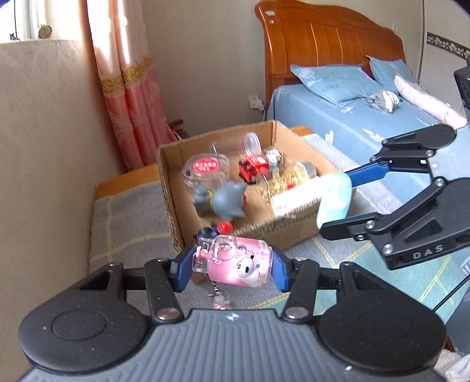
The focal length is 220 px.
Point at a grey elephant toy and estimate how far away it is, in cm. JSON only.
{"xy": [227, 200], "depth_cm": 29.6}
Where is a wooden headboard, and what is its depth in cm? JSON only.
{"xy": [302, 33], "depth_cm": 108.8}
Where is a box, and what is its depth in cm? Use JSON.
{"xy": [284, 231], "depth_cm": 25.8}
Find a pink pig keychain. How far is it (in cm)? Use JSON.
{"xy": [234, 260], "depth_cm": 13.0}
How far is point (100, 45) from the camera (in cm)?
42.9
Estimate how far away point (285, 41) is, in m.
1.08
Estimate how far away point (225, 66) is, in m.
1.23
